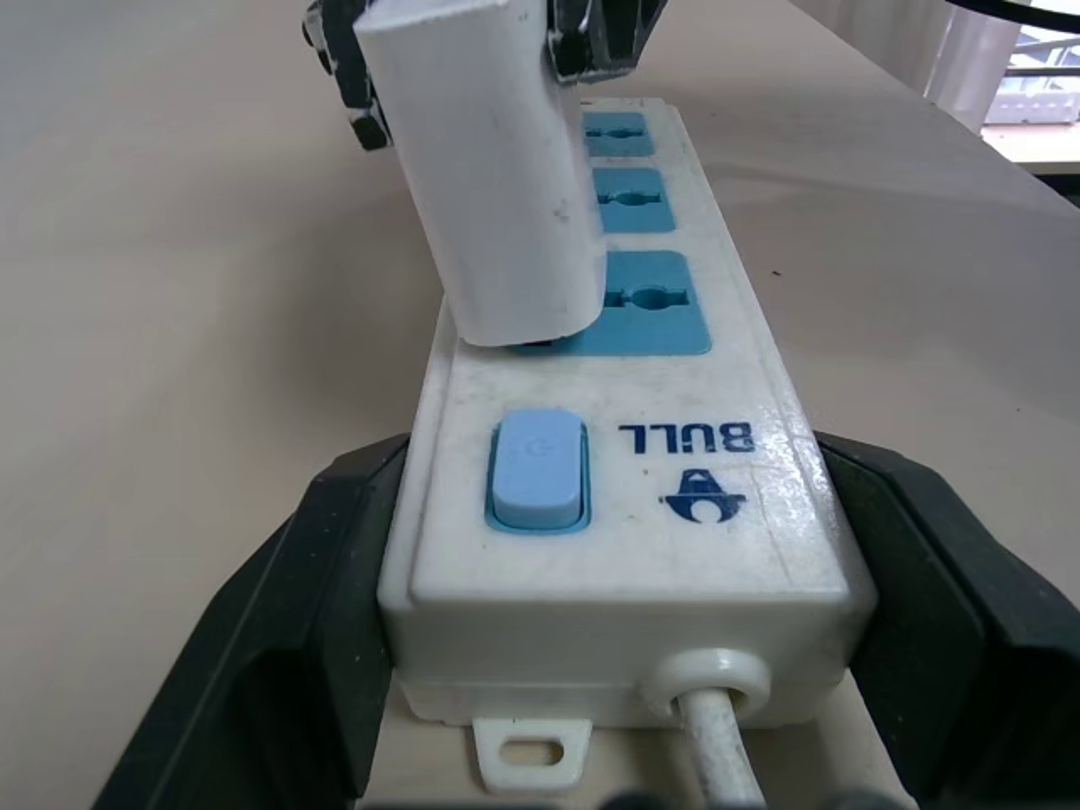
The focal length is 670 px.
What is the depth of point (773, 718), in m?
0.087
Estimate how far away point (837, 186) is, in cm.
21.9
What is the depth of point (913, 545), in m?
0.069
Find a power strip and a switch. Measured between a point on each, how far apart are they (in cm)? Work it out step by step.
Power strip: pixel (542, 623), depth ≈ 7.6 cm
Switch: pixel (537, 480), depth ≈ 8.1 cm
Difference across the image ≈ 1.6 cm
Depth difference = 8.1 − 7.6 = 0.5 cm
Total distance = √(difference across the image² + depth difference²) = √(1.6² + 0.5²) = 1.7 cm
